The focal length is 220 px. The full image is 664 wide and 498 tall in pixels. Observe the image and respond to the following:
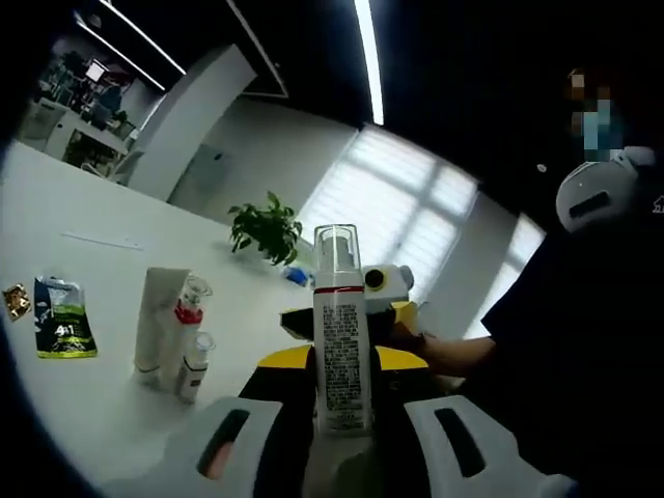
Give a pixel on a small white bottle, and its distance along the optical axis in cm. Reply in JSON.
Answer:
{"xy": [194, 366], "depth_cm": 19.1}

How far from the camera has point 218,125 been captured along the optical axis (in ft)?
10.18

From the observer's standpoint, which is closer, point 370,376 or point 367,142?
point 370,376

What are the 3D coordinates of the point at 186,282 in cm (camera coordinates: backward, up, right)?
(-21.5, -4.0, -17.9)

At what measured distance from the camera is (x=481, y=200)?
89.08 inches

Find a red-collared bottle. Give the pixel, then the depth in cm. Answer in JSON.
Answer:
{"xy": [188, 315], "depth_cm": 21.5}

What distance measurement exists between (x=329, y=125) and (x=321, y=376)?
324.6cm

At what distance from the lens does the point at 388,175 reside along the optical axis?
253.5cm

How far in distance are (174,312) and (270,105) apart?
387.5 cm

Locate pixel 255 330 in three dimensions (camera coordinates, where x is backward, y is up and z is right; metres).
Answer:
(-0.522, -0.214, -0.212)

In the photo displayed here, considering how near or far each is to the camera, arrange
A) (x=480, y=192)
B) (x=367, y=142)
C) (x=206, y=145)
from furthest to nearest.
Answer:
1. (x=206, y=145)
2. (x=367, y=142)
3. (x=480, y=192)

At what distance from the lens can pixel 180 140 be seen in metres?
2.08

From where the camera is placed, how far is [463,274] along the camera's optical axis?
2199 millimetres

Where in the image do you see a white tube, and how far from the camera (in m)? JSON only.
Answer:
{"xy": [161, 322], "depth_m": 0.179}

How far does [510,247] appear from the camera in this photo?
6.930 feet

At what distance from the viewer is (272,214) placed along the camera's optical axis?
3.215 ft

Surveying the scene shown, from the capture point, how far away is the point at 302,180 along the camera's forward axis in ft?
8.83

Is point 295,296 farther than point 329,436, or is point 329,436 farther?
point 295,296

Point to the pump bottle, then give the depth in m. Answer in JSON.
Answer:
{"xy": [341, 342], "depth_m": 0.099}

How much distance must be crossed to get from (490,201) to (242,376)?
9.742 ft

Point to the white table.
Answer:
(93, 217)

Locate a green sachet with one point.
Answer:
(62, 330)

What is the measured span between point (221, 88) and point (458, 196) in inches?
135.30
